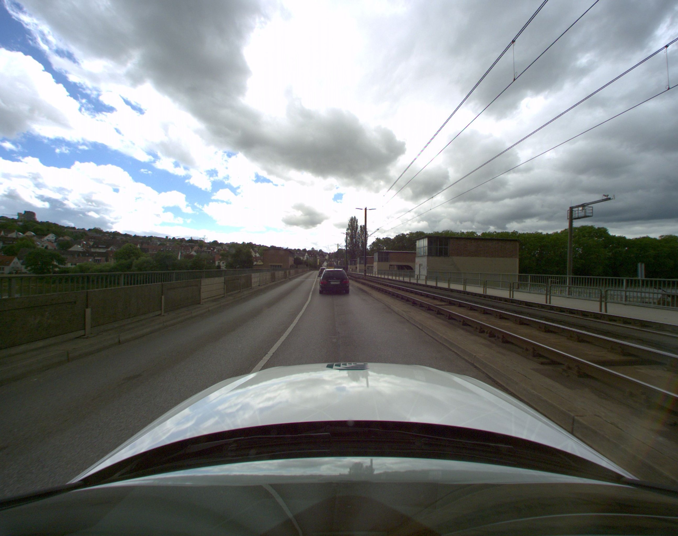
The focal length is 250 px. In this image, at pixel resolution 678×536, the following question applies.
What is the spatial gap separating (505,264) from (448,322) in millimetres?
31252

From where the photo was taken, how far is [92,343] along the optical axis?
15.4 feet

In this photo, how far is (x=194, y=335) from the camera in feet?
19.7

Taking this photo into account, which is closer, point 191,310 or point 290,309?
point 191,310

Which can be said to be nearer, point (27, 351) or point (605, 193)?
point (27, 351)

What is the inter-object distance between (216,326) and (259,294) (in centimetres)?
759

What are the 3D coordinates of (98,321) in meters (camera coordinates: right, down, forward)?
(-5.06, 1.12, 5.23)

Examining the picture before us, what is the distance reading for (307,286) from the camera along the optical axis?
19955mm

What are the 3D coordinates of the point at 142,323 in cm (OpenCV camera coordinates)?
(-500, 139, 630)

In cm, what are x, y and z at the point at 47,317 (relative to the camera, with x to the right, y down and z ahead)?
(-512, 88, 439)

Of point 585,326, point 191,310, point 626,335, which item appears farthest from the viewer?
point 191,310

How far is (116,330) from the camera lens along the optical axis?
5.55 metres

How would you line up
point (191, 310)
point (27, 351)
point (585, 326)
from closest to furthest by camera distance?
point (27, 351), point (585, 326), point (191, 310)

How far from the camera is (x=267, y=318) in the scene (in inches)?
310

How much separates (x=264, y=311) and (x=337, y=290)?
555 cm

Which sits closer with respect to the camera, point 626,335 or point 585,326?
point 626,335

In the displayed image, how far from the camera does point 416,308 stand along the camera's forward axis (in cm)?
915

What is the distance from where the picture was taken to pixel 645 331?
5.56 metres

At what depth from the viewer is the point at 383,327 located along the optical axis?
653 cm

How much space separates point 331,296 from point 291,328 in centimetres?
688

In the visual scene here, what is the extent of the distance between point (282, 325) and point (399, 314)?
365cm

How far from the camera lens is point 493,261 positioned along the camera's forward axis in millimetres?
32242

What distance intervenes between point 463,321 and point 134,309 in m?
8.12
